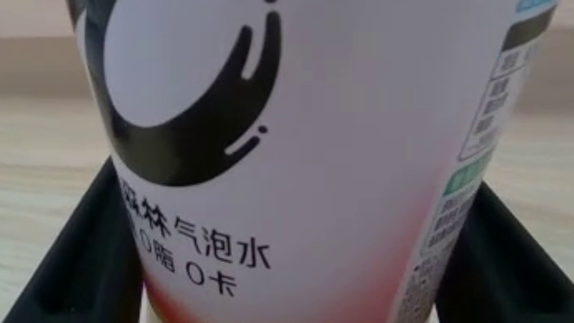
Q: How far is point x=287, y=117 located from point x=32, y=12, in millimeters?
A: 533 mm
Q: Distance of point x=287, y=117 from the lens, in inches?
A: 2.4 in
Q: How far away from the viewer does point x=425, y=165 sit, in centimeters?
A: 6.7 cm
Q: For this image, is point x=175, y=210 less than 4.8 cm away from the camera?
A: no
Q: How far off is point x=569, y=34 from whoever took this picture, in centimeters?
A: 38.4 cm
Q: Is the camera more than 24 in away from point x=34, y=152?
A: no
